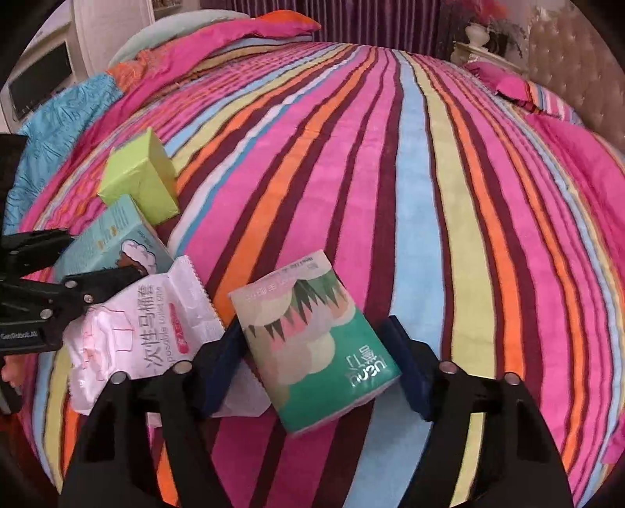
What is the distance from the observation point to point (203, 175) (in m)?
0.17

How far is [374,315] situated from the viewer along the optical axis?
4.34 inches

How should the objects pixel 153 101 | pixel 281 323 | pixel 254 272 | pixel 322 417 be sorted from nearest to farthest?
pixel 322 417, pixel 281 323, pixel 254 272, pixel 153 101

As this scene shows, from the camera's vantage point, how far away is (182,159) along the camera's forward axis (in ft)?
0.64

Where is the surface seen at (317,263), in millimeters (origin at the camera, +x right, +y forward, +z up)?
(1, 113, -2)

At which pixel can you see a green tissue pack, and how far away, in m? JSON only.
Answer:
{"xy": [316, 344], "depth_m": 0.090}

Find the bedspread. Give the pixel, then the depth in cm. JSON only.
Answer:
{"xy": [410, 176], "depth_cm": 16.5}

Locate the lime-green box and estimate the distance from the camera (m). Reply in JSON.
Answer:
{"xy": [136, 180], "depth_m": 0.116}

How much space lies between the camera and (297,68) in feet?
1.22

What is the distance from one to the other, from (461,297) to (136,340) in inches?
6.35

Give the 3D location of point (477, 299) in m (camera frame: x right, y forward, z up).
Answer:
(0.090, 0.111, -0.022)

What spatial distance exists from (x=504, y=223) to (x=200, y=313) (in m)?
0.21

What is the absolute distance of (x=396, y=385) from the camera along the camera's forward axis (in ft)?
0.30

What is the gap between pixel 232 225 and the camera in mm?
144

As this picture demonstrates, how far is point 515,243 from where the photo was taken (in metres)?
0.13

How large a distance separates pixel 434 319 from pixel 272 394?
8.4 cm

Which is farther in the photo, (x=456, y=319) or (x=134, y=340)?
(x=456, y=319)

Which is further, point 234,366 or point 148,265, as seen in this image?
point 148,265

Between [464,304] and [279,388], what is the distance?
0.10 m

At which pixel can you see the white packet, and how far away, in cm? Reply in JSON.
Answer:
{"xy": [144, 332], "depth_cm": 8.2}

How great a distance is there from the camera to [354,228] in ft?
0.46

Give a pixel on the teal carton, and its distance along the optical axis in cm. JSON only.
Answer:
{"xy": [113, 238], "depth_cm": 9.7}
